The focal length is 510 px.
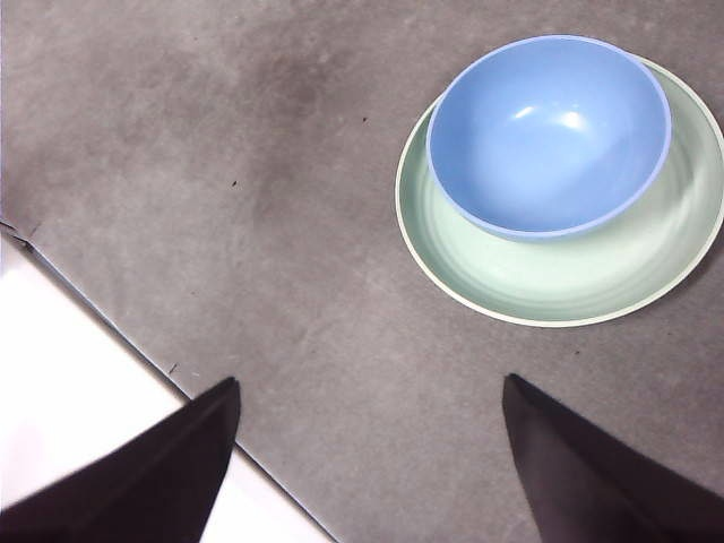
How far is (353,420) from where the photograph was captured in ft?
1.114

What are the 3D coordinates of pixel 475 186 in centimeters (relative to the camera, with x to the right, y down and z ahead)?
(7.4, -5.9, 35.9)

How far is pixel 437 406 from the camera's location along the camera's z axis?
327 millimetres

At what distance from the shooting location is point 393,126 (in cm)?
41.0

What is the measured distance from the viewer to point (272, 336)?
14.90 inches

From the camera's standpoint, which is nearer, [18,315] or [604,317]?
[604,317]

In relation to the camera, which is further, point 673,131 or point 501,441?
point 673,131

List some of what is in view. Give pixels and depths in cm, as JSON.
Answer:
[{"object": "white strip", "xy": [68, 352], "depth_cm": 42.6}, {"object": "plate", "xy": [543, 289], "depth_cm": 32.9}, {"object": "desk", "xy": [227, 170], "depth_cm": 44.4}]

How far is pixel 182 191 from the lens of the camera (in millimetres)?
451

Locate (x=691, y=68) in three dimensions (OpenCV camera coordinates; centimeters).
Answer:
(22.2, -14.0, 35.4)

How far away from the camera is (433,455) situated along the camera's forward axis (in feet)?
1.043

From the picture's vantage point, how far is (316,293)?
37.9 cm

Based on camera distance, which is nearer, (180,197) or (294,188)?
(294,188)

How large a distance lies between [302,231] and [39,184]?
0.303 metres

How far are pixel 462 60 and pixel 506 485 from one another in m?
0.316

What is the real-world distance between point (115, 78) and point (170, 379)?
33.3cm

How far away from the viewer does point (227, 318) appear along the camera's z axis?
1.295 ft

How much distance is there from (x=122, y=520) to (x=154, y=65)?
539 millimetres
